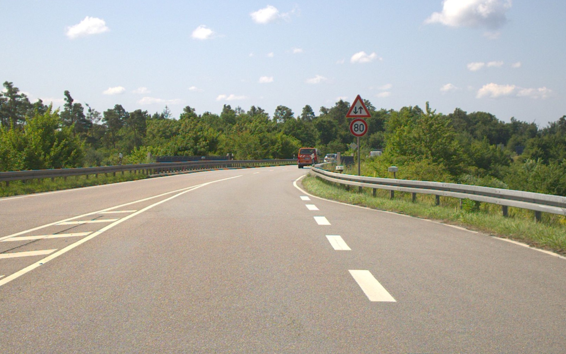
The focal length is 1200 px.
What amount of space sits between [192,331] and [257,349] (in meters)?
1.06

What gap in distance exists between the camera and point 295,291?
41.7ft

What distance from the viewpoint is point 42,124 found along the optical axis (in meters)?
69.3

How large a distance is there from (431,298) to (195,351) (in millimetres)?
4008

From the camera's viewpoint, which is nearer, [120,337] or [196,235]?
[120,337]

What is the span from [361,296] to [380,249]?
5.86 meters

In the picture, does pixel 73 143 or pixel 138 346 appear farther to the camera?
pixel 73 143

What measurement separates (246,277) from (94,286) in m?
1.92

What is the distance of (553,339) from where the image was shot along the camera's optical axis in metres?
9.80

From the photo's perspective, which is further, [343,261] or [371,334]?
[343,261]

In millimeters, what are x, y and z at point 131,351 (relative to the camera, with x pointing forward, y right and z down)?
(8980, -1136, 1296)

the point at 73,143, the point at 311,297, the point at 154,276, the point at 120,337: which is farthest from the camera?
the point at 73,143

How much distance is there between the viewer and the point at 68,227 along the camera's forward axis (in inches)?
880

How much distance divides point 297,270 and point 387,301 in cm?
297

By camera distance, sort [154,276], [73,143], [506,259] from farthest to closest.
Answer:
[73,143] > [506,259] > [154,276]

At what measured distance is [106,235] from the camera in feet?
67.4

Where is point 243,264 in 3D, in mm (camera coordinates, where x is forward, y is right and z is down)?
(15654, -519, 1133)

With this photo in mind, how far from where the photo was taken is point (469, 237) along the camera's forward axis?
67.7ft

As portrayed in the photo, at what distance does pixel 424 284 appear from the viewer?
13.5m

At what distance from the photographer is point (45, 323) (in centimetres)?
1032

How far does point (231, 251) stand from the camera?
1744cm

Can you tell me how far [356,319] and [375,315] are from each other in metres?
0.28

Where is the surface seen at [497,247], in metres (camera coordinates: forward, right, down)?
(18.94, 3.38, 1.10)
